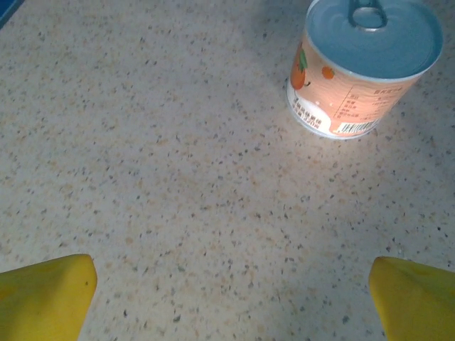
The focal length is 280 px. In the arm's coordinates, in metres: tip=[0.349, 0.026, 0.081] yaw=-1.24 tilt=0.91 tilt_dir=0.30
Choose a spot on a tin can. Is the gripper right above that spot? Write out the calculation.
Tin can: pixel (365, 50)
Going straight down, the gripper lands at: (226, 283)
Offset right in the picture ≈ 0.073 m
Offset up in the picture ≈ 0.115 m
Picture right, in the arm's axes = (cos(yaw), sin(yaw)) = (cos(-1.24), sin(-1.24)) = (0.325, -0.946)
Picture up, in the arm's axes = (-sin(yaw), cos(yaw)) = (0.946, 0.325)
Move = offset right · picture right + offset up · picture up = 0.073 · (0.325, -0.946) + 0.115 · (0.946, 0.325) = (0.133, -0.032) m
New position = tip + move = (0.349, 0.026) + (0.133, -0.032) = (0.482, -0.006) m
Length of the move = √(0.133² + (-0.032)²) = 0.137 m
Lined up (within 0.02 m)? 0.137 ≥ 0.02, so no
